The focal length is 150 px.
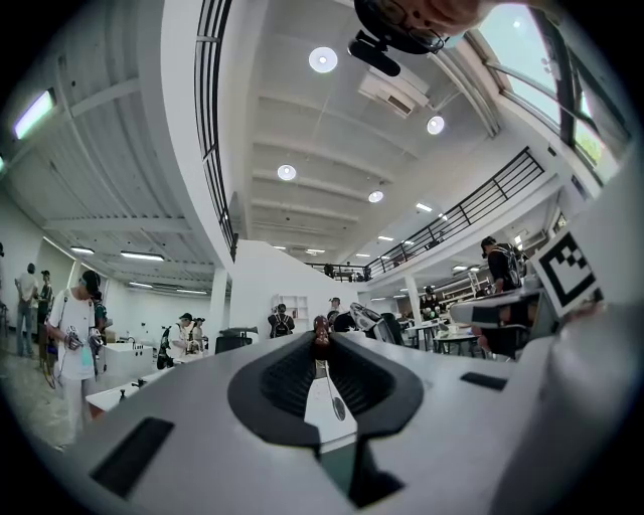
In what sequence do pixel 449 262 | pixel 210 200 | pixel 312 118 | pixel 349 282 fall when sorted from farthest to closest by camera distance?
pixel 349 282
pixel 449 262
pixel 312 118
pixel 210 200

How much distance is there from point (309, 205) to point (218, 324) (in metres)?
6.54

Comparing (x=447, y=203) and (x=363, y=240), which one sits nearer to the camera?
(x=447, y=203)

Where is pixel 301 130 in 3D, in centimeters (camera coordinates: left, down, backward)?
(65.3, -415.9, -410.3)

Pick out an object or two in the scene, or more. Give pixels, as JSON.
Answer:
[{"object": "spoon", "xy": [332, 392]}]

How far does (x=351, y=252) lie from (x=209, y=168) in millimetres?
8814

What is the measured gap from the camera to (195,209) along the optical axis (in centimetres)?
153.1

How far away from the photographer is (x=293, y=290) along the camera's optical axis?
4.60 metres

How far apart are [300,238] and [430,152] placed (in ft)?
27.47

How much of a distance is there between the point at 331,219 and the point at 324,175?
9.544 feet

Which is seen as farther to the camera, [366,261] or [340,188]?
[366,261]

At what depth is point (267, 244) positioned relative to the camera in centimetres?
496.0

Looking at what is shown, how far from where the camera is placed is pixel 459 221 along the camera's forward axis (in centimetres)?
480.8

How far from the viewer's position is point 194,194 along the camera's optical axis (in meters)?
1.44

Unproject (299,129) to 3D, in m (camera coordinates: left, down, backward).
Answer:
(0.715, -4.170, -4.064)

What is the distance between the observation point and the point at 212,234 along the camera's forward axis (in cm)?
229.2

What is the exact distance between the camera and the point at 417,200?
5606 millimetres

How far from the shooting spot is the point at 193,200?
4.724 feet
